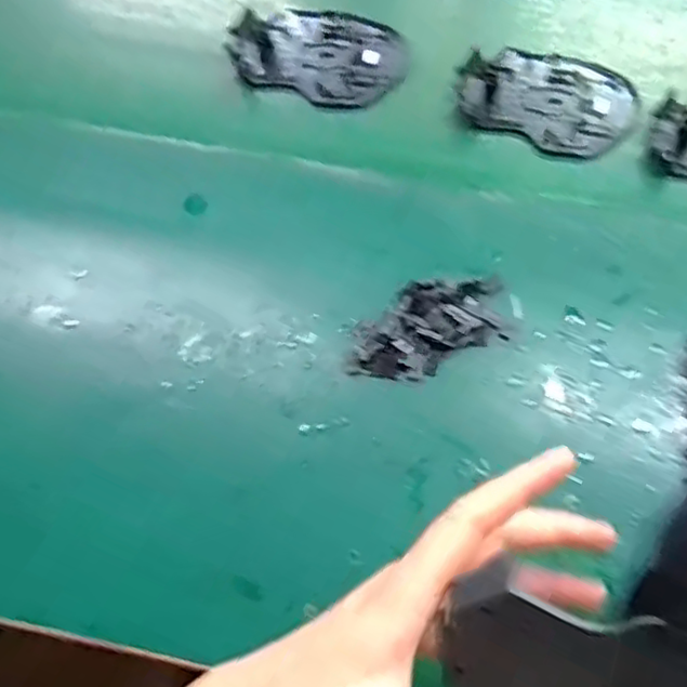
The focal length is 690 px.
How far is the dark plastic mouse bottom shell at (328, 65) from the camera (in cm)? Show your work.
Opposite edges: (225, 42), (407, 73)
Actual size ~ 12.5 cm
Size in the image = sqrt((407 - 225)**2 + (73 - 42)**2) = 185 px
Distance from the camera = focal length * actual size / size in the image = 690 * 12.5 / 185 = 46.6 cm
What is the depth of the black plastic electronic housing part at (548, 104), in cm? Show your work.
Opposite edges: (456, 88), (637, 120)
Actual size ~ 12.0 cm
Size in the image = sqrt((637 - 456)**2 + (120 - 88)**2) = 184 px
Distance from the camera = focal length * actual size / size in the image = 690 * 12.0 / 184 = 45.0 cm
